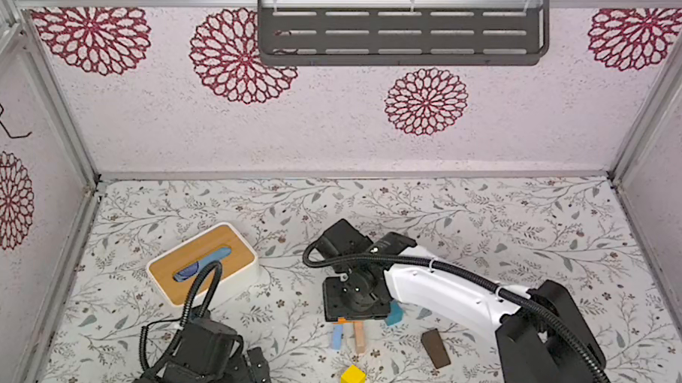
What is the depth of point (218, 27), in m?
1.011
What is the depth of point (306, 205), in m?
1.188
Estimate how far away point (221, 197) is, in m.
1.205
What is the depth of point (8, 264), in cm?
98.6
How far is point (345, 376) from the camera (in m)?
0.926
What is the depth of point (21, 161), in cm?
101.8
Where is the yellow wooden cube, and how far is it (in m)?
(354, 379), 0.921 m
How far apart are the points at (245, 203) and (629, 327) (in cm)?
77.6
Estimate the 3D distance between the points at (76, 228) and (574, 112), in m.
1.086
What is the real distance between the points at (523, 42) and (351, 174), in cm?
45.9
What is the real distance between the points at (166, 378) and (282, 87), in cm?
65.3
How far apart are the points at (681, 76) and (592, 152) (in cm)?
24.3
